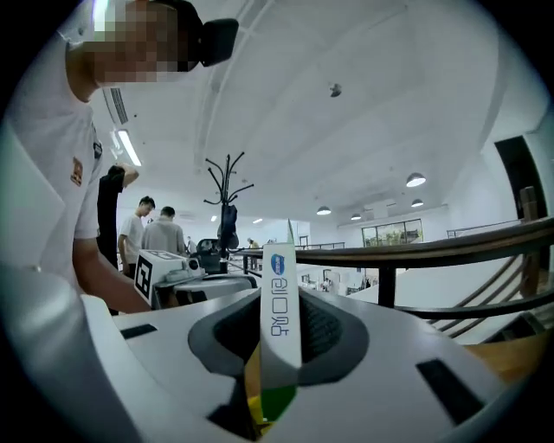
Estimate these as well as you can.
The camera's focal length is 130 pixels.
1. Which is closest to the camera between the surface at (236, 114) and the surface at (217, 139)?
The surface at (236, 114).
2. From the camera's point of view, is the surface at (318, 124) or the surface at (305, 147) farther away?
The surface at (305, 147).
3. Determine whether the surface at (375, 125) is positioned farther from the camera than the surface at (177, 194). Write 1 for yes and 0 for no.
0
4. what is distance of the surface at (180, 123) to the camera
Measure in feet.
8.0 feet.
